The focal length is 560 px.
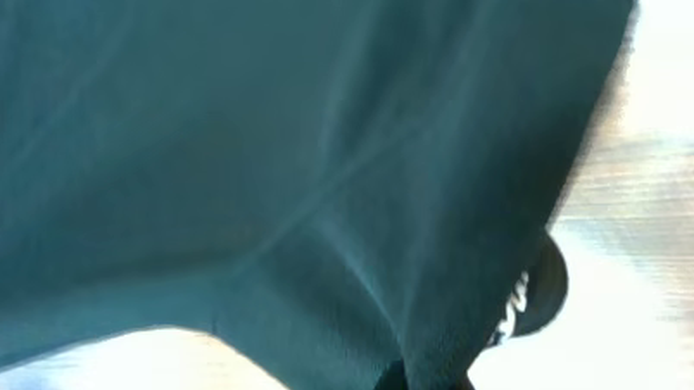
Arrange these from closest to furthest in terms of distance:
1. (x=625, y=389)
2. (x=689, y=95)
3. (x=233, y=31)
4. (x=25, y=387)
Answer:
(x=689, y=95) < (x=625, y=389) < (x=233, y=31) < (x=25, y=387)

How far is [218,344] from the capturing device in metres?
0.406

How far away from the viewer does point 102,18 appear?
0.368 m

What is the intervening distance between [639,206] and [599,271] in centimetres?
4.0

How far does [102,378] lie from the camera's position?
0.470 metres

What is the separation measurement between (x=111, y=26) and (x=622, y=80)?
0.302m

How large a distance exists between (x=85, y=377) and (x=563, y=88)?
1.403 feet

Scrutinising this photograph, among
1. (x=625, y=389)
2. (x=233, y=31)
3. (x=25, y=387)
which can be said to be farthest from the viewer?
(x=25, y=387)

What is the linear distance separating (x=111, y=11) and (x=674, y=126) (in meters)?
0.331

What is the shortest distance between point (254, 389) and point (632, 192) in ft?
0.921

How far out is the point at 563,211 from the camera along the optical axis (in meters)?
0.278

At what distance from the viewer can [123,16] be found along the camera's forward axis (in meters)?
0.360

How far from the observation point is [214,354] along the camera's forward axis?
410 mm

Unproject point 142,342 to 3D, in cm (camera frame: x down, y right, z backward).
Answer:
(11.0, -15.0, -44.1)

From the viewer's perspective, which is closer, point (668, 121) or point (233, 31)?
point (668, 121)

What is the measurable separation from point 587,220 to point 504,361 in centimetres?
9.5

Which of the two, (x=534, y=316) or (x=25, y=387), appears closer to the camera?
(x=534, y=316)

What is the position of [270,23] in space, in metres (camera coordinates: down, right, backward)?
(-0.095, -0.041, -0.315)

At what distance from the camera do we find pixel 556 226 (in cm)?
28.1

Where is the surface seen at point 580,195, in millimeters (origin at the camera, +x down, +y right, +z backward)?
(1, 119, -273)

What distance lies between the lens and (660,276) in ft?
0.859

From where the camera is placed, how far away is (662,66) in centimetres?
24.4

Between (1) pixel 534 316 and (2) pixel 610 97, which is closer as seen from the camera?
(2) pixel 610 97
